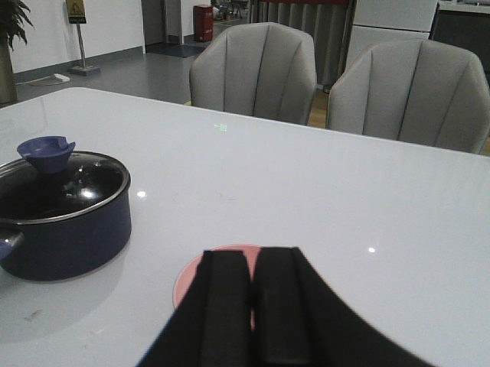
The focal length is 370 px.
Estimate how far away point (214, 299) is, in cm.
8.5
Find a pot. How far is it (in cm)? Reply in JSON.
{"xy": [65, 218], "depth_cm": 39.8}
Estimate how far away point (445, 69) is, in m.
1.054
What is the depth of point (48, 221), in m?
0.393
